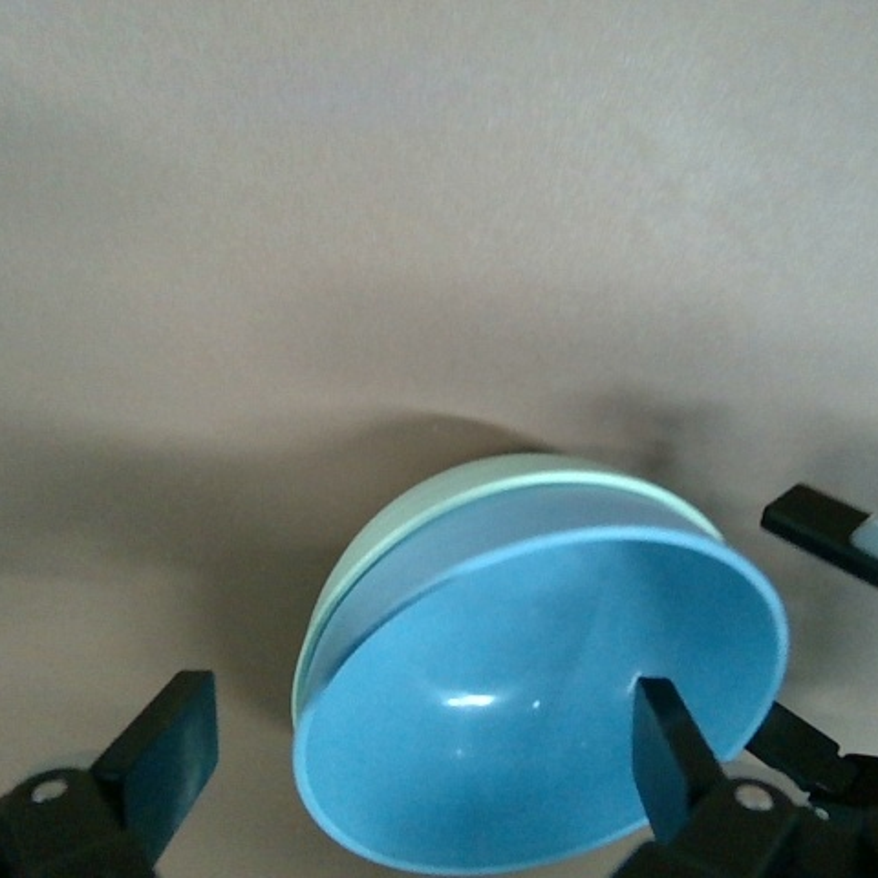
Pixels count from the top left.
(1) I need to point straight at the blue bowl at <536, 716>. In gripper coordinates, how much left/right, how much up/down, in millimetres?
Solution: right 34 mm, down 40 mm
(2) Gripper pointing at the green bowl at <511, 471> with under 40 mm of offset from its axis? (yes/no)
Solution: no
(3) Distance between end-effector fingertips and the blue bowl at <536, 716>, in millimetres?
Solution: about 98 mm
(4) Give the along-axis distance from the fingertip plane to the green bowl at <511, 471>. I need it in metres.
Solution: about 0.030 m
